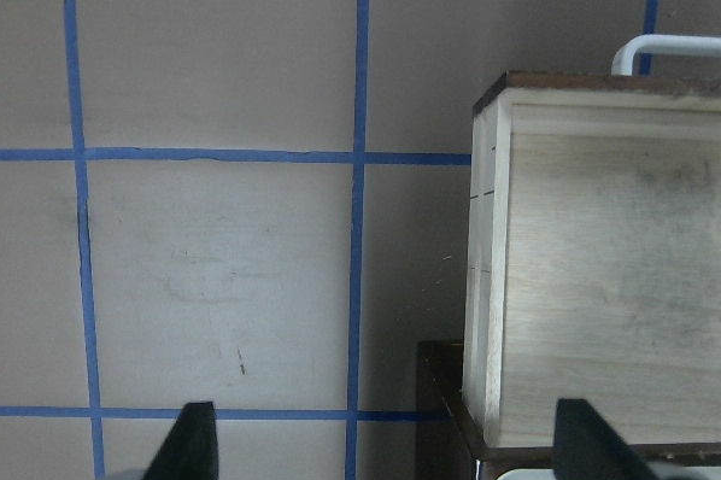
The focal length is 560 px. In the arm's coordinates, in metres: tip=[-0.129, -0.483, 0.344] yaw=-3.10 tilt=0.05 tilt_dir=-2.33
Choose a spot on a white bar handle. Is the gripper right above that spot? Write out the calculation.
White bar handle: pixel (646, 44)
Going straight down, the gripper lands at: (354, 244)
Gap right in the image ~ 0.177 m
Gap up in the image ~ 0.138 m
Image right, in the arm's axes = (cos(yaw), sin(yaw)) = (cos(-3.10), sin(-3.10)) = (-0.999, -0.042)
Image up, in the arm's axes = (-sin(yaw), cos(yaw)) = (0.042, -0.999)
Move = gap right * image right + gap up * image up = 0.177 * (-0.999, -0.042) + 0.138 * (0.042, -0.999) = (-0.171, -0.145) m
New position = tip + move = (-0.129, -0.483) + (-0.171, -0.145) = (-0.300, -0.628) m
Length of the move = sqrt((-0.171)**2 + (-0.145)**2) = 0.224 m
Lined up (within 0.02 m)? 0.224 >= 0.02, so no
